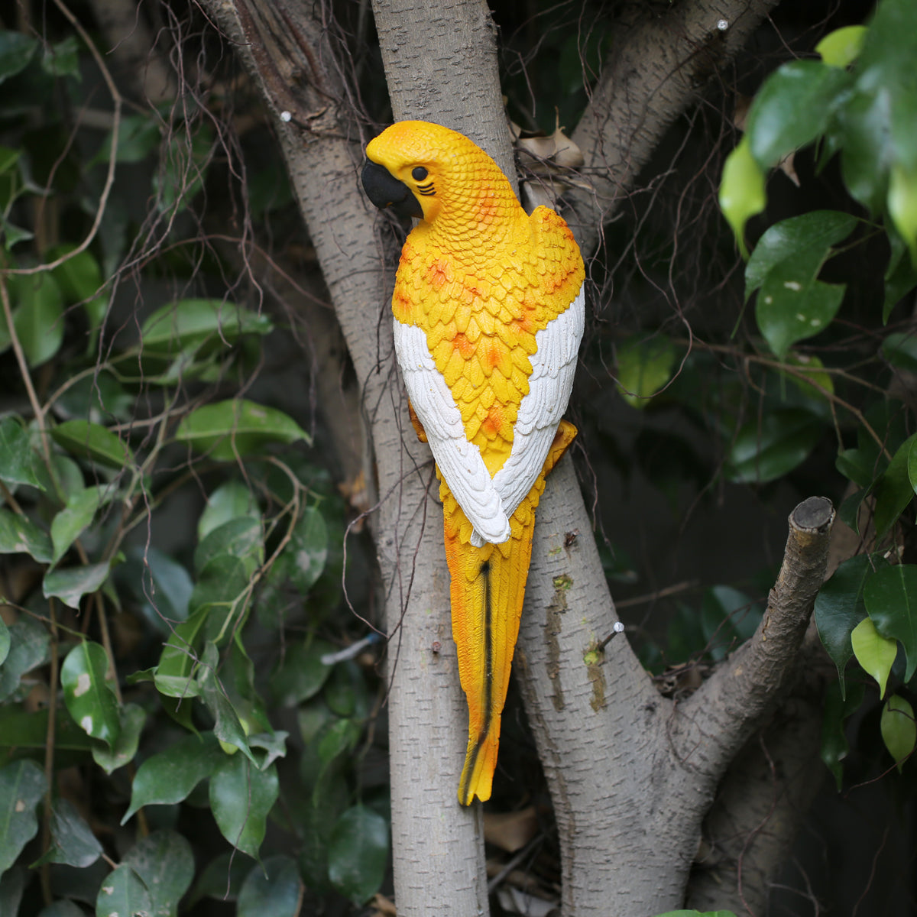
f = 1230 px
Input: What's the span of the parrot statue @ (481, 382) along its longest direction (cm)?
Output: Best guess, 28.9 centimeters.
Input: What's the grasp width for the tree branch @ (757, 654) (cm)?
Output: About 2.7 centimeters across.
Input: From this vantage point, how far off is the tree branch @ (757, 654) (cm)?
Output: 57.1 centimeters or so.
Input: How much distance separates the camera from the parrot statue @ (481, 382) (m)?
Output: About 0.530 meters from the camera.
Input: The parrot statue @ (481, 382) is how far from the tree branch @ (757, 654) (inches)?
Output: It's about 7.2 inches.
